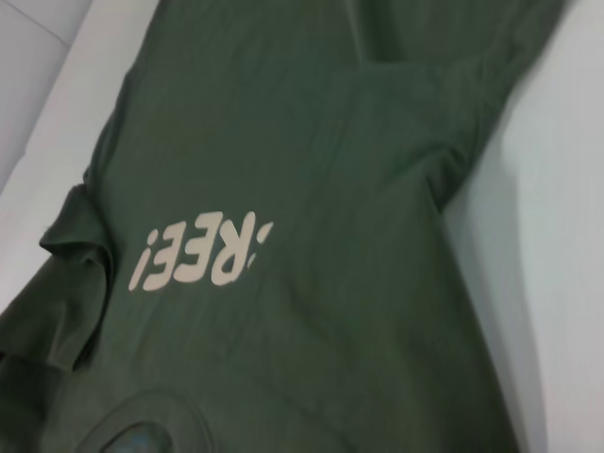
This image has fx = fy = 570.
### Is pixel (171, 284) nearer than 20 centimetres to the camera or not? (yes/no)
no

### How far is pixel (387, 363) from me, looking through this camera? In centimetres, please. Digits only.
24.7

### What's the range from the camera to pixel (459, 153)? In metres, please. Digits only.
0.273

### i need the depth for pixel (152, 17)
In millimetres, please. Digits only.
705

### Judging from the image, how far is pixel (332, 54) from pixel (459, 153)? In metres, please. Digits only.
0.155

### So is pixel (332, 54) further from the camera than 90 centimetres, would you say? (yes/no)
no

